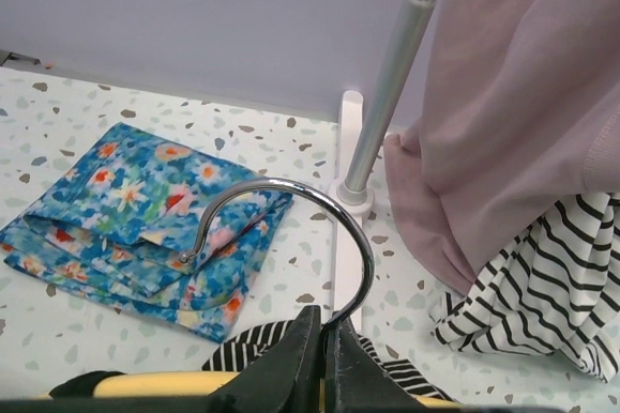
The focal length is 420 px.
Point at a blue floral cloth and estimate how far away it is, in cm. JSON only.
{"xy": [105, 233], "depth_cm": 40.1}
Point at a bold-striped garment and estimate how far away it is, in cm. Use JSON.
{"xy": [548, 293], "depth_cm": 36.4}
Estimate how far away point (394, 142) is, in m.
0.58
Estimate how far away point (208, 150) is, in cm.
52.3
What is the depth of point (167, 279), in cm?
38.7
